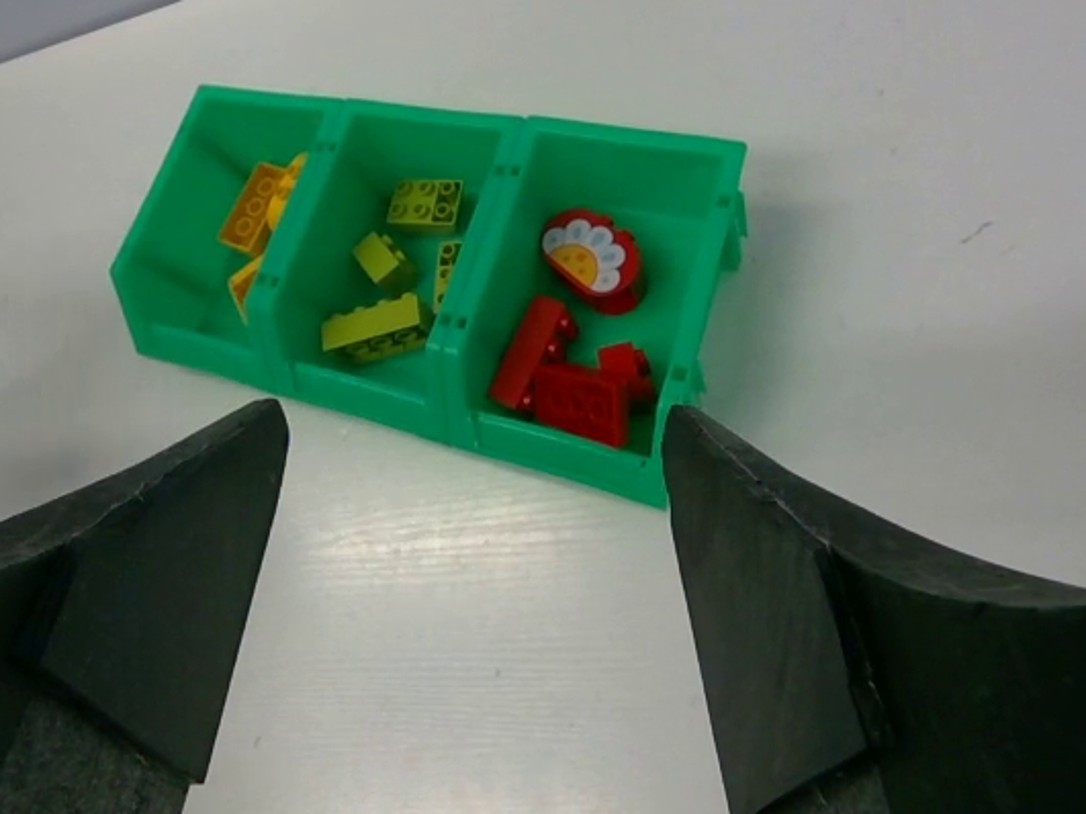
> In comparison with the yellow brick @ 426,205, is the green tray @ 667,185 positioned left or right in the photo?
Right
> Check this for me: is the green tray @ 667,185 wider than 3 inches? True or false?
True
